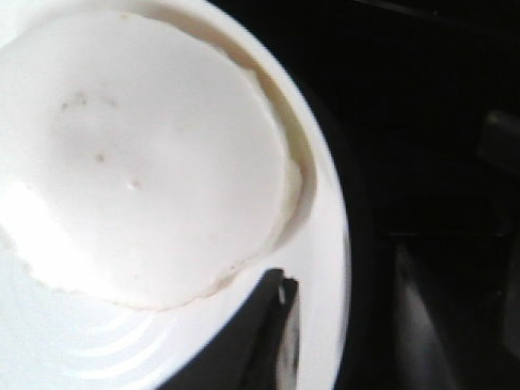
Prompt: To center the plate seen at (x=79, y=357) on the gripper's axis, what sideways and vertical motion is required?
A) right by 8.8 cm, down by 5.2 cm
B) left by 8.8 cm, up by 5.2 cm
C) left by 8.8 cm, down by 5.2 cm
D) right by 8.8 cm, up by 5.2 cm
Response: C)

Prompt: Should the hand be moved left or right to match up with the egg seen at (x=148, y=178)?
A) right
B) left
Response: B)

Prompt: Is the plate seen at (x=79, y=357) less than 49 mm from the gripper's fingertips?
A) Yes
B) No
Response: B)

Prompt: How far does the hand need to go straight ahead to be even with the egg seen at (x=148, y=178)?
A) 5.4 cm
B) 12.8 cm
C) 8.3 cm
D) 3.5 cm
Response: A)

